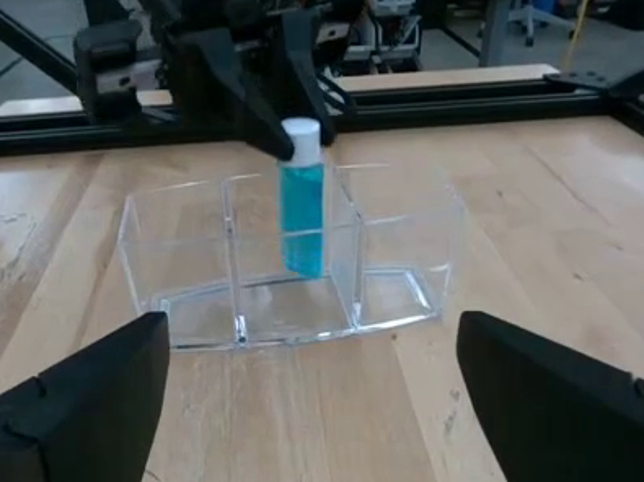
How should the TCP move vertically in its camera image, up or down, to point straight at the white cap?
A. up B. down
A. up
How far forward must the end effector still travel before its fingertips draw level with the white cap?
A. 12.4 centimeters B. 18.6 centimeters
B. 18.6 centimeters
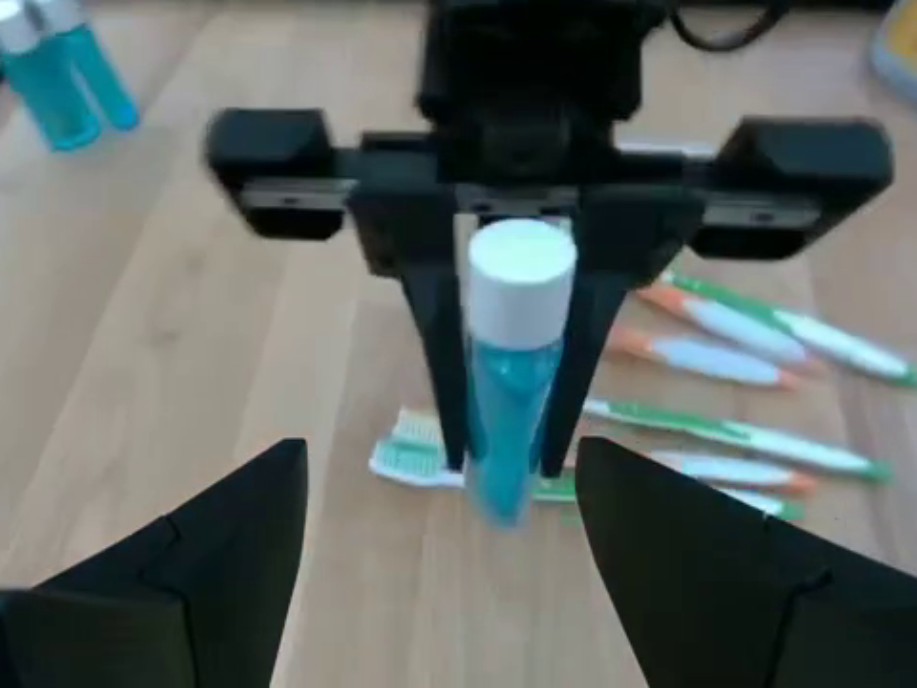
How should the TCP move vertically in its camera image, up or down, to point straight at the round white cap at pixel [522, 251]?
A. up B. down
A. up
How far forward must the end effector still travel before its fingertips draw level with the round white cap at pixel [522, 251]?
3.1 centimeters
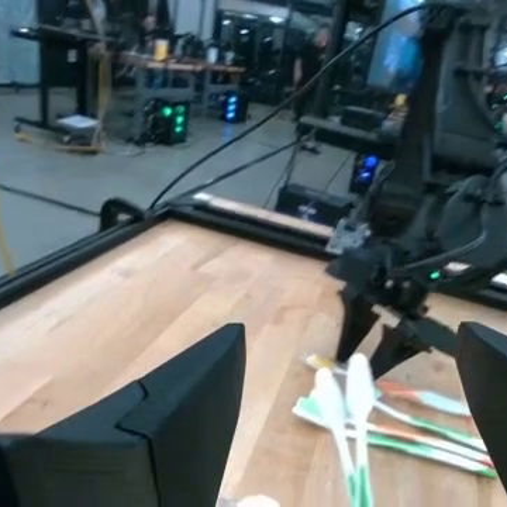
How should the TCP move vertically in its camera image, up or down, to point straight at the toothbrush at pixel [392, 387]?
A. up B. down
B. down
How far forward must the end effector still travel before its fingertips draw level with the toothbrush at pixel [392, 387]?
A. 97.9 centimeters B. 30.6 centimeters C. 54.7 centimeters D. 175.2 centimeters
B. 30.6 centimeters
